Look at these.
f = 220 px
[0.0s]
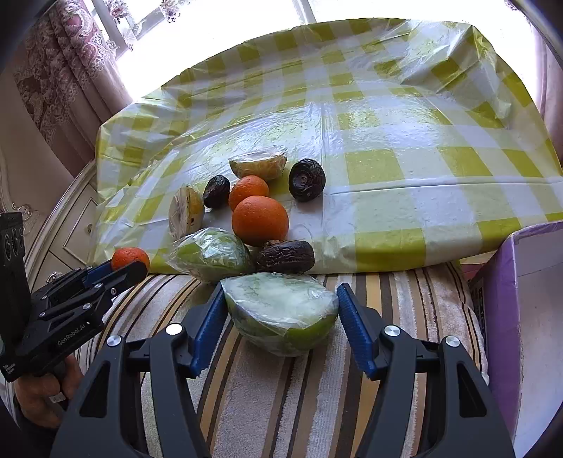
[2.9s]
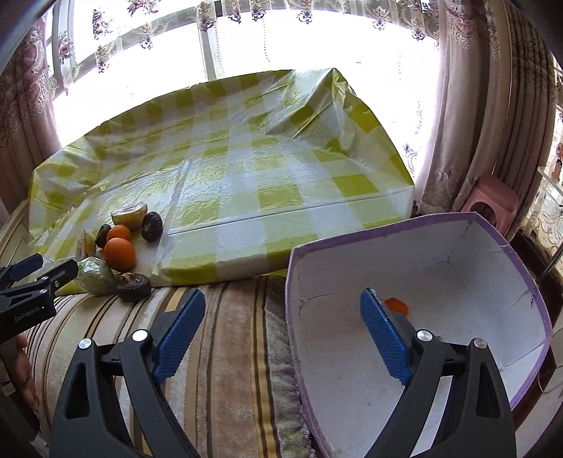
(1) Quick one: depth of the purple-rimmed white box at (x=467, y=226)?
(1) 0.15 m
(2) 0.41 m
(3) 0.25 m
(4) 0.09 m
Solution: 3
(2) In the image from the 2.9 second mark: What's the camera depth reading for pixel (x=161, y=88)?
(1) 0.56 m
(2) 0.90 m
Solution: 1
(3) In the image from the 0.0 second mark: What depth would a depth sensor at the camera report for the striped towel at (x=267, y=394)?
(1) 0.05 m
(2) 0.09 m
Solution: 2
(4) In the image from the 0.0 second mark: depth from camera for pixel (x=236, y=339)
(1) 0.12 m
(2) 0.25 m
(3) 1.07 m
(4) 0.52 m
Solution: 1
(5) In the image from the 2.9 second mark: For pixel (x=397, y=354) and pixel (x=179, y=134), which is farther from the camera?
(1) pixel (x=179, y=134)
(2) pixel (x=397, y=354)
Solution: 1
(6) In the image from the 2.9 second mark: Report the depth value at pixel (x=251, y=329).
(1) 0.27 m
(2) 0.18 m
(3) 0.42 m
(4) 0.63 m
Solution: 2
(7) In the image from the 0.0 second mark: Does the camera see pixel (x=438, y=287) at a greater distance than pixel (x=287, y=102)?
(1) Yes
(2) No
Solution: 2
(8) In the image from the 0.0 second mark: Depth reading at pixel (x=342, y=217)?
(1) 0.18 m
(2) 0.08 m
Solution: 1
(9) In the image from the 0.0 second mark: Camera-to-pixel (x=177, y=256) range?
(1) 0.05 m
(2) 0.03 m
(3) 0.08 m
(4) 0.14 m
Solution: 4
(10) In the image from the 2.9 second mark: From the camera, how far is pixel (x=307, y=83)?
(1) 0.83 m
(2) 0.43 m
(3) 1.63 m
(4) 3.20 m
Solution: 2
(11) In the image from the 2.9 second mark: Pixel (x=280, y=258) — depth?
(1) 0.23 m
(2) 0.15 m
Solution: 1
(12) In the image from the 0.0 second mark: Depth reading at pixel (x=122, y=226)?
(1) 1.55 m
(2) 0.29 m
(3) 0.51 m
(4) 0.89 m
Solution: 2
